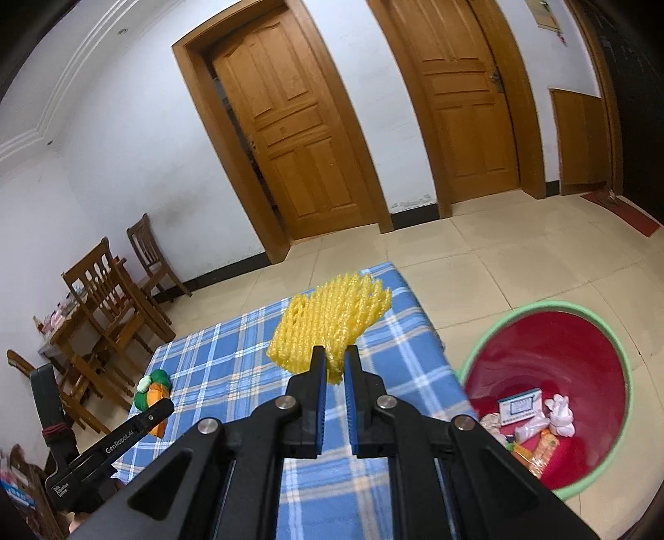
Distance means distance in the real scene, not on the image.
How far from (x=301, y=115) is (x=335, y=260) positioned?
3.618ft

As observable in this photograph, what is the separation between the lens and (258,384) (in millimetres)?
317

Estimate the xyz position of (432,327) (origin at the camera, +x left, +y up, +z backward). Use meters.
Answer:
(-0.125, -0.049, -0.301)

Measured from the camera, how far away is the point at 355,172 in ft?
5.591

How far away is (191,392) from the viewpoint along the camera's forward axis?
0.344 m

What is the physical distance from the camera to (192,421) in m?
0.292

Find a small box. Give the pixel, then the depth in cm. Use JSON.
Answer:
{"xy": [521, 407], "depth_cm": 33.5}

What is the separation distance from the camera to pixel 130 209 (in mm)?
1745

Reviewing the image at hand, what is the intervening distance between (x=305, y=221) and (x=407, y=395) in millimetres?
1999

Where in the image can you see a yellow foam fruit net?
[328, 321]

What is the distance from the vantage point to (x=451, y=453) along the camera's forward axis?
0.191 ft

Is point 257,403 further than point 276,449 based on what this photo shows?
Yes

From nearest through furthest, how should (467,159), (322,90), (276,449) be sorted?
(276,449) < (322,90) < (467,159)

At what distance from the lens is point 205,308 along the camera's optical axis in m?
1.880

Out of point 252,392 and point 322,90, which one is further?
point 322,90

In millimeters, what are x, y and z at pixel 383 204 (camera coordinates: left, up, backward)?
(-344, 571, -1643)

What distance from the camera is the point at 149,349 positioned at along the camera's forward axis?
5.299ft

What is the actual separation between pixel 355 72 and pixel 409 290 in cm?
150.7

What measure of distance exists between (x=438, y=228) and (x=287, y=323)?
1.654 metres
